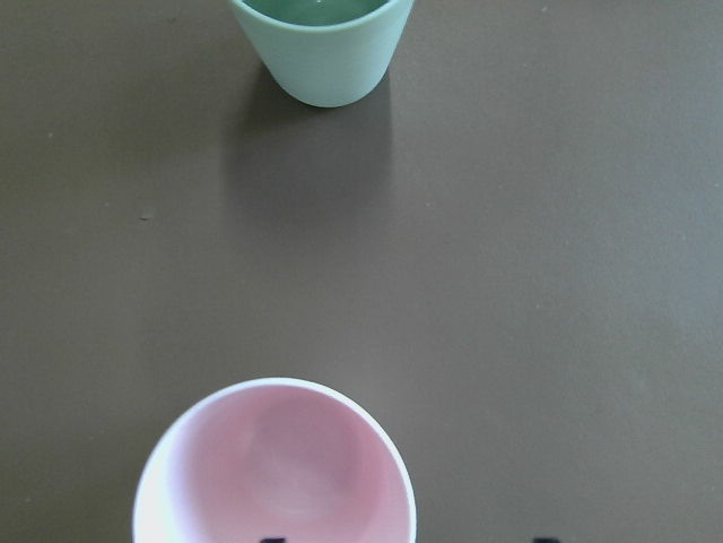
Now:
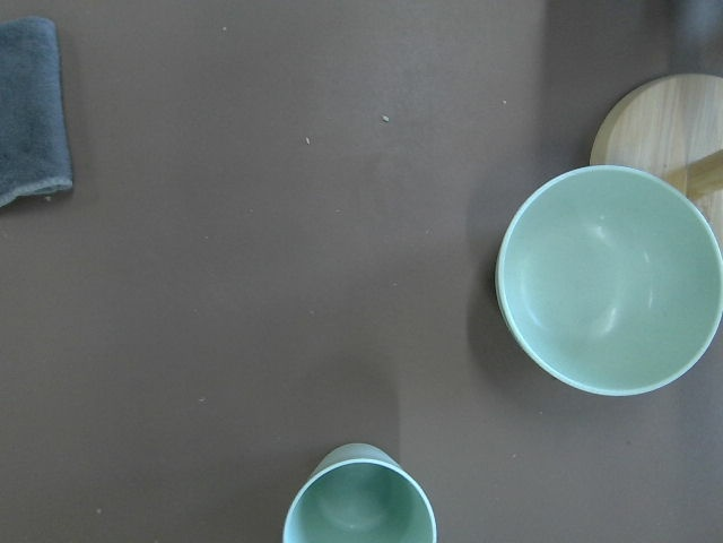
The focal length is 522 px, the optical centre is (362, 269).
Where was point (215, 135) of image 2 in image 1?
out of view
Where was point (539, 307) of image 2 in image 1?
out of view
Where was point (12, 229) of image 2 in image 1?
out of view
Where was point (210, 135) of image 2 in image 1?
out of view
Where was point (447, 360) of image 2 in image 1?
out of view
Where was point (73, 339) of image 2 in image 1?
out of view
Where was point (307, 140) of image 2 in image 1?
out of view
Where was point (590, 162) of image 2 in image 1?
out of view
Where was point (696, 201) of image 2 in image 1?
out of view
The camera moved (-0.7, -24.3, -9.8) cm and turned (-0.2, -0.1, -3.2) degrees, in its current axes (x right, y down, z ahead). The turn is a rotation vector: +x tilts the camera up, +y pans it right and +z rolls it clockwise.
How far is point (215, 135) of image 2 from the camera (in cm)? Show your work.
Same point in image 1: out of view, so can't triangulate
Depth ≈ 36.3 cm
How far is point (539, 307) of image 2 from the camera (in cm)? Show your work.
Same point in image 1: out of view, so can't triangulate
Depth ≈ 35.0 cm
